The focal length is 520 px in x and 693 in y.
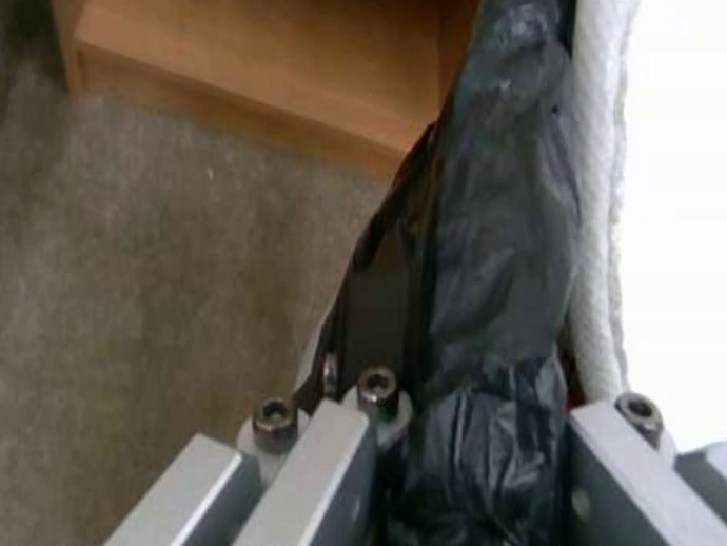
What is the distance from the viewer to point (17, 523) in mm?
403

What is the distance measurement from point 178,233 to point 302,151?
15.2cm

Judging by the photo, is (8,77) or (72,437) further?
(8,77)

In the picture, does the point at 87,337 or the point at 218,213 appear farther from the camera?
the point at 218,213

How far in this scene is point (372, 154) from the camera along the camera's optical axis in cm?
57.1

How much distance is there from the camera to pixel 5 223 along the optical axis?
46.2cm

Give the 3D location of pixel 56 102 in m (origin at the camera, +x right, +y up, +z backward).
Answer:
(-0.305, 0.127, -0.509)

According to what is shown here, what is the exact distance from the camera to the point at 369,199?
599 millimetres

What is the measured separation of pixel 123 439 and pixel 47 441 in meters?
0.057

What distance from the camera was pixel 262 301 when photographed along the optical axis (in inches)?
20.59

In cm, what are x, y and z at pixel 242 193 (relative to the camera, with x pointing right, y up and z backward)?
(-12.8, 6.4, -54.9)

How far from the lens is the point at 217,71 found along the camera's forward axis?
1.662 feet

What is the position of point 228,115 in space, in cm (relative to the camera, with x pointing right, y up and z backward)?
(-14.3, 12.5, -54.3)

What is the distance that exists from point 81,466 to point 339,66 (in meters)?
0.379

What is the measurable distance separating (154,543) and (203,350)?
1.438 ft

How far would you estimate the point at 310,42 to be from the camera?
0.554 metres

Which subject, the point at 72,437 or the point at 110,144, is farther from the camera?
the point at 110,144

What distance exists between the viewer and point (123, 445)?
17.45 inches

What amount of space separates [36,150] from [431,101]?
40.5cm

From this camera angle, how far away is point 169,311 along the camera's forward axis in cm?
48.9

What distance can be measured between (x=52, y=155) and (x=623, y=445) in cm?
54.5
